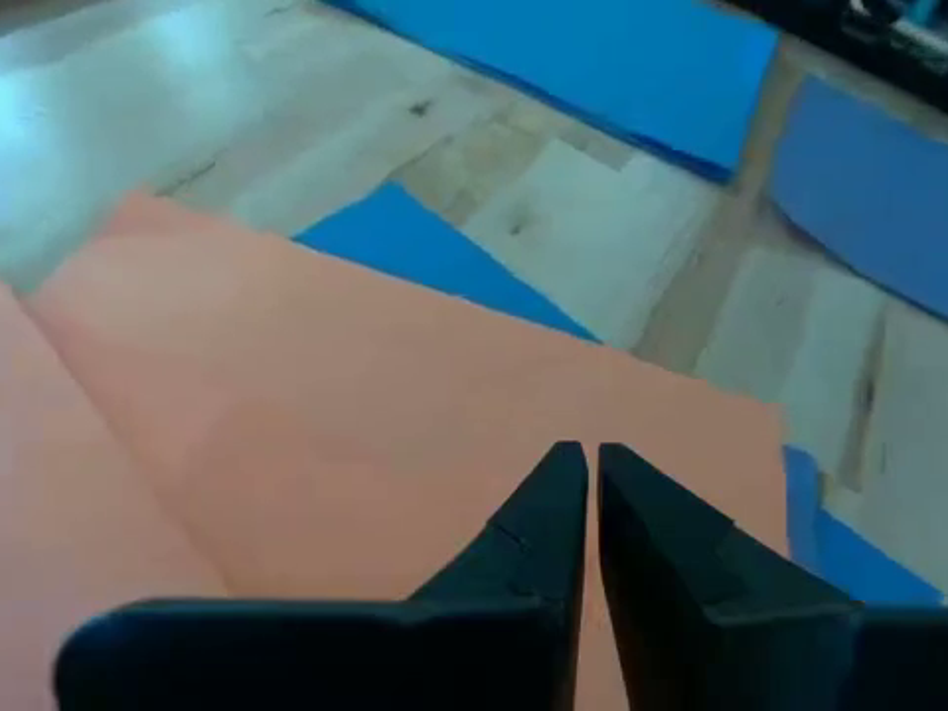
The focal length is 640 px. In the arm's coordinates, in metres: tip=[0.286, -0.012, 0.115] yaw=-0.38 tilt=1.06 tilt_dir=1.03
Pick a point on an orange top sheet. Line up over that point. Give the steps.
Orange top sheet: at (340, 407)
Where the gripper would land: (447, 660)
Error right in the picture ≈ -0.048 m
Error up in the picture ≈ 0.086 m
Picture right, in the arm's axes = (cos(yaw), sin(yaw)) = (cos(-0.38), sin(-0.38)) = (0.929, -0.371)
Picture up, in the arm's axes = (-sin(yaw), cos(yaw)) = (0.371, 0.929)
Move = error right × picture right + error up × picture up = -0.048 × (0.929, -0.371) + 0.086 × (0.371, 0.929) = (-0.013, 0.098) m
New position = tip + move = (0.286, -0.012) + (-0.013, 0.098) = (0.273, 0.086) m
Distance to move = √((-0.013)² + 0.098²) = 0.099 m
Lined up already (within 0.02 m)? 0.099 ≥ 0.02, so no
